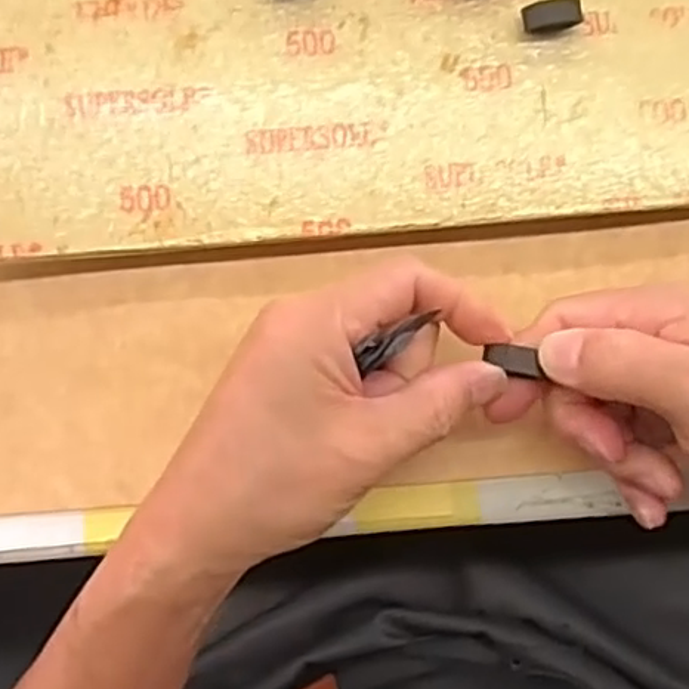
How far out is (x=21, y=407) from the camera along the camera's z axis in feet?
1.11

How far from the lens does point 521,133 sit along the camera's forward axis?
0.33m

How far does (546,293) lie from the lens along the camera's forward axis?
0.35 m

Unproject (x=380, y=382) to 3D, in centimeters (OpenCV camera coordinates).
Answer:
(1.2, 1.2, 29.3)

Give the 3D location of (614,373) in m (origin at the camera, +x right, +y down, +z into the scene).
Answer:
(0.084, 0.009, 0.276)

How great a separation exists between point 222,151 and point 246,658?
29.5cm

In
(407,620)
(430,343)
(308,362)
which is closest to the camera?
(308,362)

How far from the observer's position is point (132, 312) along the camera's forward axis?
0.34 m

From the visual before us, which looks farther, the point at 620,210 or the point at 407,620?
the point at 407,620

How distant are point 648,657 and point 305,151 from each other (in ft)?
1.11

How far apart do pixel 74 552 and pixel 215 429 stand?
3.88 inches

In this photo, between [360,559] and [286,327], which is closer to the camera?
[286,327]

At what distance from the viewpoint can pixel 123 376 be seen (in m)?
0.34

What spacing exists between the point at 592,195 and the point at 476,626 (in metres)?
0.25

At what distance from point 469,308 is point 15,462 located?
0.18 m

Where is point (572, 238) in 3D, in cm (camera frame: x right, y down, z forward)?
(9.0, -4.1, 34.5)

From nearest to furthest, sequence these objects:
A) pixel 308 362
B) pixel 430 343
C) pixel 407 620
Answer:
pixel 308 362 < pixel 430 343 < pixel 407 620

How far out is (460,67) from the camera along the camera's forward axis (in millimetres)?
331

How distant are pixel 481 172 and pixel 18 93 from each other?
6.84 inches

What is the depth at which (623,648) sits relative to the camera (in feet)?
1.58

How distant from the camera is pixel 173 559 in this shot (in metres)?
0.28

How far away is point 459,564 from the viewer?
50.5 centimetres

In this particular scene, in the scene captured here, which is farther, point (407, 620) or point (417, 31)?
point (407, 620)
